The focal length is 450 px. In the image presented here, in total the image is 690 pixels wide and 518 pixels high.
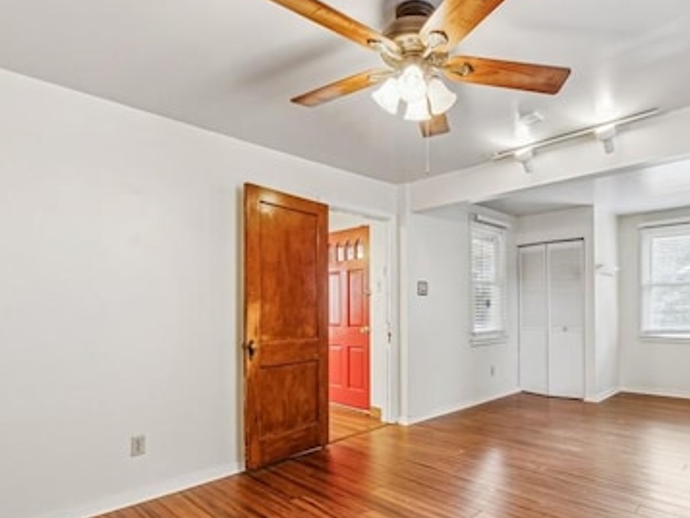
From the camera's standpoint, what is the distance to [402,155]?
390 centimetres

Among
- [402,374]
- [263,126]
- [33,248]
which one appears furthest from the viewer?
[402,374]

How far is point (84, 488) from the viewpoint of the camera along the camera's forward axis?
2898 mm

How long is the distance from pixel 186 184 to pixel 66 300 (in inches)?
41.9

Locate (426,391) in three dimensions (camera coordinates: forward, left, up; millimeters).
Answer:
(4642, -916, -1450)

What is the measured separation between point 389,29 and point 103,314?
240cm

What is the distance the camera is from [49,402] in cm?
288

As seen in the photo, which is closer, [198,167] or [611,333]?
[198,167]

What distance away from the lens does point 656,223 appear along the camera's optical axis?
5.27m

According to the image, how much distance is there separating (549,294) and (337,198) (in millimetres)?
3194

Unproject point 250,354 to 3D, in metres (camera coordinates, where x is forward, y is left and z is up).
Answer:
(3.51, 0.66, -0.74)

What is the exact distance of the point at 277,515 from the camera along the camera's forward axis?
8.71 feet

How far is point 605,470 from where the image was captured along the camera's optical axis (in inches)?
112

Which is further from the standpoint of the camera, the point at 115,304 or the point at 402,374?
the point at 402,374

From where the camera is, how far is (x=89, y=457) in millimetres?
2943

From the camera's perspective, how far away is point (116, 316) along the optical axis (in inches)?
124

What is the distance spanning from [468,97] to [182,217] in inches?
83.7

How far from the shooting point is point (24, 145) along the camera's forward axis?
299 cm

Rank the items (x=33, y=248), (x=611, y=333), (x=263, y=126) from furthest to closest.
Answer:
(x=611, y=333) → (x=263, y=126) → (x=33, y=248)

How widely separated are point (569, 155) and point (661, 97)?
808 mm

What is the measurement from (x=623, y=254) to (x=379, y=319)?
3616mm

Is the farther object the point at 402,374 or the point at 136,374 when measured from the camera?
the point at 402,374

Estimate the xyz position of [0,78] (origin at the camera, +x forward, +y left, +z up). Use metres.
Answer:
(2.96, 1.79, 0.94)
